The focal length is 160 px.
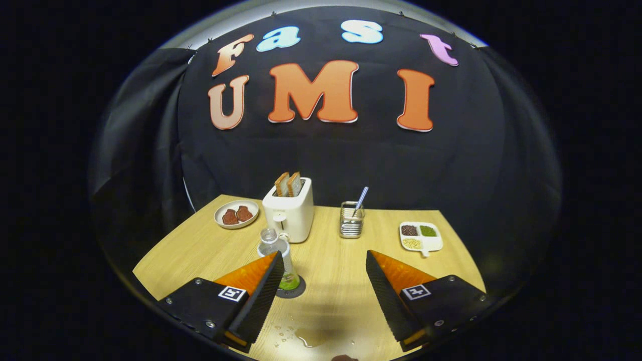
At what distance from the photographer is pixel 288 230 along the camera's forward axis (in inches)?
17.26

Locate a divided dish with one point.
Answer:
(439,244)

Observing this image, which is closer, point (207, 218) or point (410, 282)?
point (410, 282)

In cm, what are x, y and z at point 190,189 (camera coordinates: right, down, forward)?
(-97.1, 1.9, 88.3)

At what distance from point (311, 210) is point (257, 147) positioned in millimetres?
396

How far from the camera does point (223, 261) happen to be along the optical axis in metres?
0.353

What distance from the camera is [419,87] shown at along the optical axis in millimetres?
426

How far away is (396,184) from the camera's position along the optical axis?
610 mm

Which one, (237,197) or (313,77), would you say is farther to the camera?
(237,197)

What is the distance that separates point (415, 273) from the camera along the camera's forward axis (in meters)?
0.090

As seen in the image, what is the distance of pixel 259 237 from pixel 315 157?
391mm

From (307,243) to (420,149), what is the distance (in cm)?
54.7

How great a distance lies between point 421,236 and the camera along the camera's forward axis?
431 millimetres

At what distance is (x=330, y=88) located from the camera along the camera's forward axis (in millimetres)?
490

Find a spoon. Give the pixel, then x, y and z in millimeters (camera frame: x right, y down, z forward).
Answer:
(362,197), at (119, 41, 529)

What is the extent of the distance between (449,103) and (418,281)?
70.7 cm

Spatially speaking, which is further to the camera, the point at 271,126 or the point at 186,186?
the point at 186,186

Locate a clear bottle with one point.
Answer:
(273,244)

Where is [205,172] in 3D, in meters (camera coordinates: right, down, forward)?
(-0.721, -0.102, 0.796)

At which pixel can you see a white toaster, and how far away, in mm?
(291, 215), 422 mm

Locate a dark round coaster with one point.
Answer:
(297, 292)

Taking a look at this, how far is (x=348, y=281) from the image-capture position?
1.050 feet
